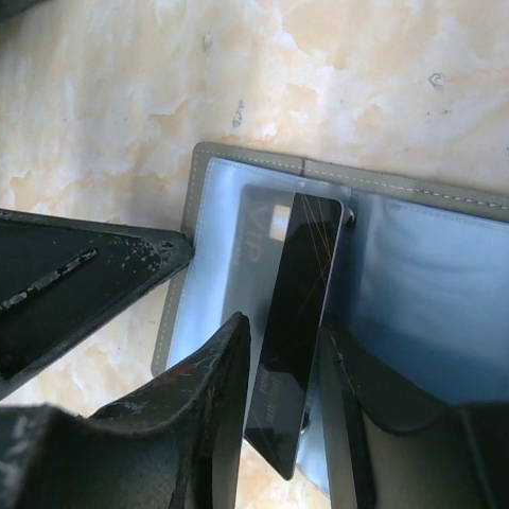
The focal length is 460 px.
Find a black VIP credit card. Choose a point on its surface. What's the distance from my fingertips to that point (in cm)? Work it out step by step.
Where the fingertips would meet: at (286, 321), depth ≈ 14.9 cm
Black VIP credit card: at (312, 230), depth ≈ 14.4 cm
Ahead = object depth − fingertip depth = 14.4 − 14.9 = -0.5 cm
Right of the fingertips ≈ 0.8 cm
Down from the fingertips ≈ -2.9 cm
Distance = √(ahead² + right² + down²) = √((-0.5)² + 0.8² + (-2.9)²) = 3.0 cm
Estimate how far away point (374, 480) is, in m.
0.061
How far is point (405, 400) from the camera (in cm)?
7.8
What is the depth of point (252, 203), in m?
0.169
